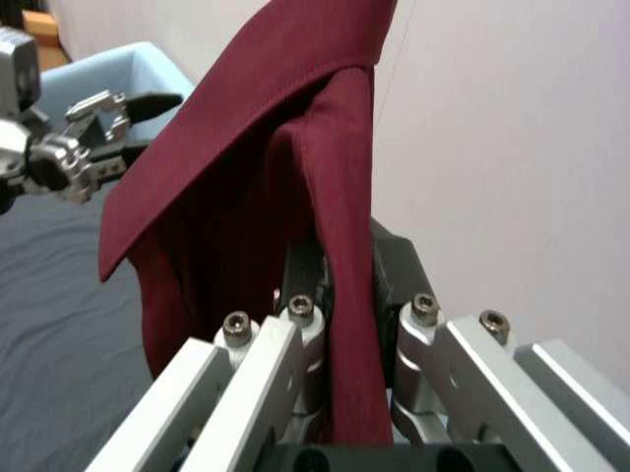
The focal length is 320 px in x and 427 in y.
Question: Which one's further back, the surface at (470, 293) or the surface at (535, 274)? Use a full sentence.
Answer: Between the surface at (470, 293) and the surface at (535, 274), the object deeper in the scene is the surface at (470, 293).

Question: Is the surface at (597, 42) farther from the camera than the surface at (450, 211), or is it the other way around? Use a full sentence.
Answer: For the surface at (597, 42) versus the surface at (450, 211), the deeper object is the surface at (450, 211).

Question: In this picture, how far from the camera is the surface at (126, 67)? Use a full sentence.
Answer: The surface at (126, 67) appears at a camera distance of 142.2 cm.

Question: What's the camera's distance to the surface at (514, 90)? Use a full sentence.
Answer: The depth of the surface at (514, 90) is 52.7 cm.

